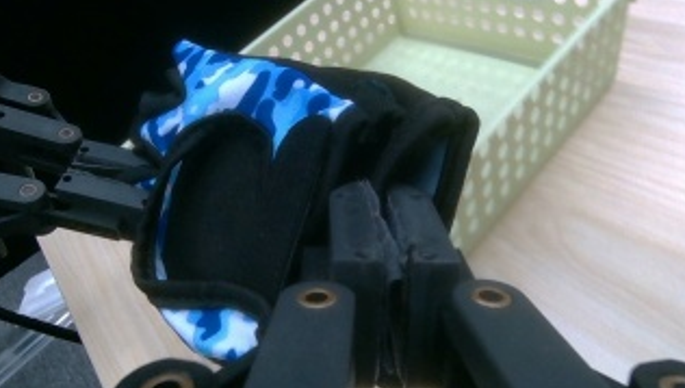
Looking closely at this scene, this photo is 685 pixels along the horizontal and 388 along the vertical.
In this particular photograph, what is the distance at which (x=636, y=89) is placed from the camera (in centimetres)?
31.4

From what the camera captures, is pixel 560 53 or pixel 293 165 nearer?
pixel 293 165

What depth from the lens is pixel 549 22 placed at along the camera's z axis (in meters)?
0.335

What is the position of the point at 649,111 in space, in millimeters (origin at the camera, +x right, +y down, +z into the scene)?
(193, -52, 299)

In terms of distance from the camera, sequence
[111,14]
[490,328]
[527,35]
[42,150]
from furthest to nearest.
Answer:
1. [111,14]
2. [527,35]
3. [42,150]
4. [490,328]

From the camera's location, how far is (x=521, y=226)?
0.276 m

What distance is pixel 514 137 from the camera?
248 mm

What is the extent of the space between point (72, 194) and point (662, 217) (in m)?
0.278

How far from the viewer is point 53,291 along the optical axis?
1326 mm

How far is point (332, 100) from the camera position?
103mm

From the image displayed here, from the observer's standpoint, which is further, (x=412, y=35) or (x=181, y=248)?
(x=412, y=35)

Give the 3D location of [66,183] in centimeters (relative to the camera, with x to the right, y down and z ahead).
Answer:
(-9.2, -0.4, 15.4)

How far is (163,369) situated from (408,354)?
0.038 meters

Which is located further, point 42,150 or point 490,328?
point 42,150

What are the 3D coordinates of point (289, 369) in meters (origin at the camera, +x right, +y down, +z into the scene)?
(-0.006, 0.020, 0.054)

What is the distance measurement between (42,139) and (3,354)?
4.721 feet

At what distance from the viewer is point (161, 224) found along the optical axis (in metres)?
0.131

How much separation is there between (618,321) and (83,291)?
35.7cm

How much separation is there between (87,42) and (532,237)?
32.30 inches

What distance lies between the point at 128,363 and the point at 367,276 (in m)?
0.287

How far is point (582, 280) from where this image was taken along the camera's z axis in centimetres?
24.5

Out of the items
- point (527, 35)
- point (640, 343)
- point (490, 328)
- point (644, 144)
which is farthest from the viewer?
point (527, 35)

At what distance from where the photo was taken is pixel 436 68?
15.47 inches
